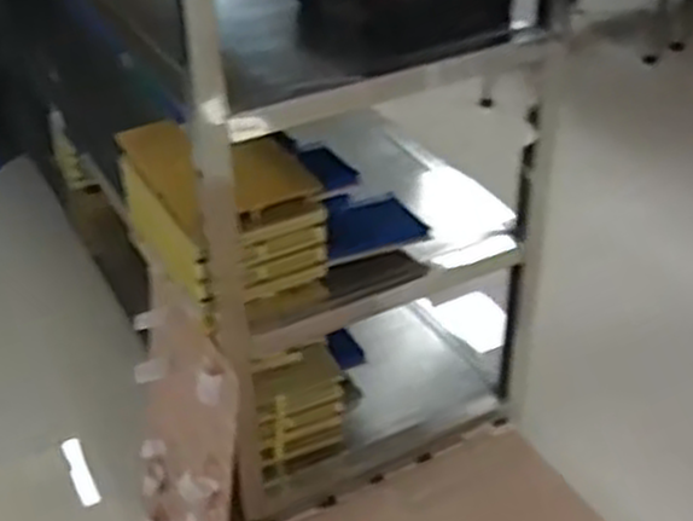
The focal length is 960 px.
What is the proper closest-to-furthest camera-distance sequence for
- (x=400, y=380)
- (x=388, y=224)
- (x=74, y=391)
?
(x=388, y=224) → (x=400, y=380) → (x=74, y=391)

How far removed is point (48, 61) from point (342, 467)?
102.1 centimetres

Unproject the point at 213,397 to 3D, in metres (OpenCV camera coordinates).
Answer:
(-0.190, 0.193, 1.352)

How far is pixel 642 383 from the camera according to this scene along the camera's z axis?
2462 mm

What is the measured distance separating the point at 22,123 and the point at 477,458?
173.8 centimetres

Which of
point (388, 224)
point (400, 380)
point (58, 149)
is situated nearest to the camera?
point (388, 224)

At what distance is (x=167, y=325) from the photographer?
1528 mm

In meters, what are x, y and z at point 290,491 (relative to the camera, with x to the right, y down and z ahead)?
(-0.095, 0.387, 1.605)

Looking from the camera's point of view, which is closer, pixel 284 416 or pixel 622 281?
pixel 284 416

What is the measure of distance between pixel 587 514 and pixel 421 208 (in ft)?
2.012

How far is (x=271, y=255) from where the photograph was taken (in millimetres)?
1318

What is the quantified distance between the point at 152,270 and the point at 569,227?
1.287 meters

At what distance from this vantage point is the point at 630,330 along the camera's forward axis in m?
2.440

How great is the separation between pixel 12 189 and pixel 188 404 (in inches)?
49.82

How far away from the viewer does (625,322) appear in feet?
8.027

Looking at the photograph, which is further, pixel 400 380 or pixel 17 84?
pixel 17 84

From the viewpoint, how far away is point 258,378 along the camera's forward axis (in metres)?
1.511

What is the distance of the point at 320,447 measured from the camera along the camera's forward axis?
1630 mm

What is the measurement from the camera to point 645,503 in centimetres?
251.6

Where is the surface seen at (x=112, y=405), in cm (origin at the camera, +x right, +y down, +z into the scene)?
(-65.4, 40.5, 266.2)

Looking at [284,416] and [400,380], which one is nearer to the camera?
[284,416]

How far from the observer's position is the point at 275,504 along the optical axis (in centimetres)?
159.3

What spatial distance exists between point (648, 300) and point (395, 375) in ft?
2.896
